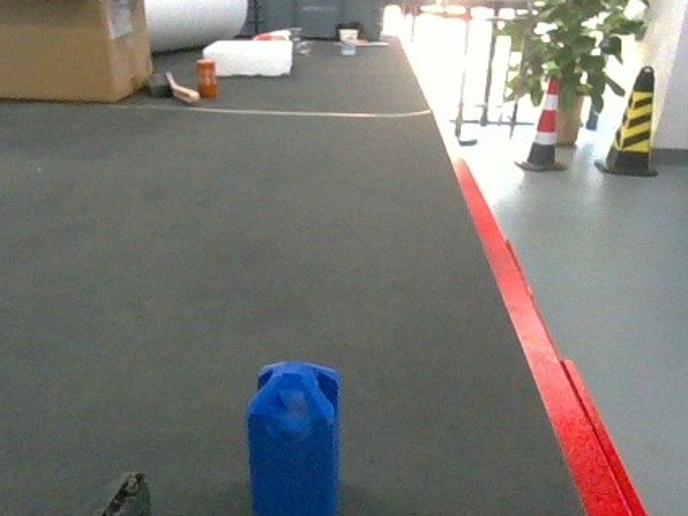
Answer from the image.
sensor-to-point at (62, 346) distance (meters) = 0.545
closer: the point at (487, 216) or the point at (326, 302) = point at (326, 302)
foreground pick, the point at (576, 474) vs the point at (52, 164) = point at (576, 474)
the point at (411, 333) camera range (meters) = 0.581
the point at (265, 427) z distance from camera (meters) = 0.323
